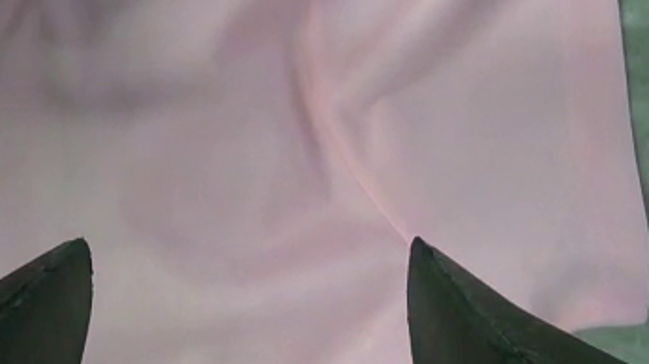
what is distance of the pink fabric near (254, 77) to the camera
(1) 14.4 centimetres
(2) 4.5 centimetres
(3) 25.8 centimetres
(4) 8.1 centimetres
3
